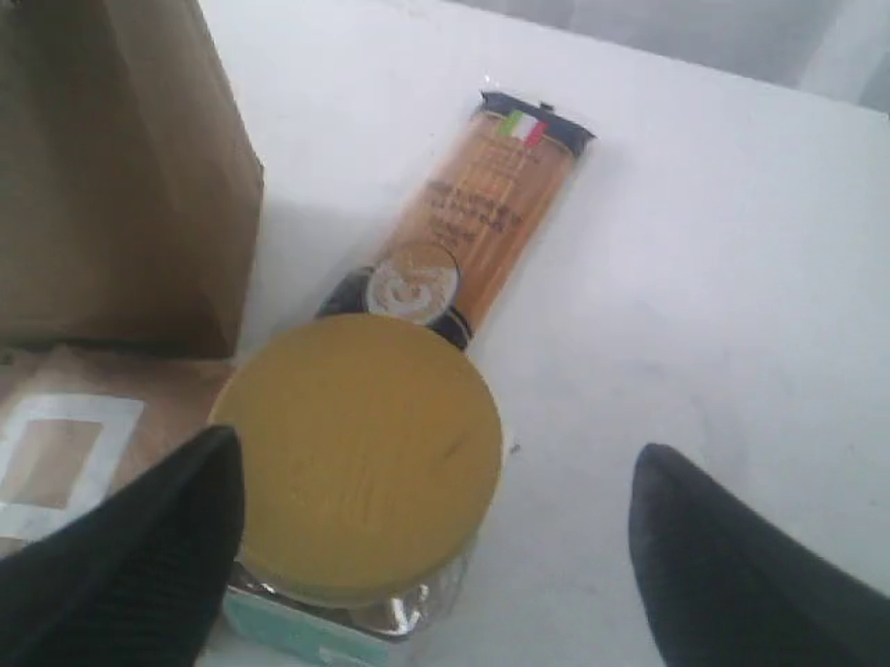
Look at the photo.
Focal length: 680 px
1. In image terms, is the jar at pixel 363,445 left of the end effector? (Y/N)
Y.
2. How far is it, along the gripper's heading, from the fingertips to the jar at pixel 363,445? I need it in cm.
7.9 cm.
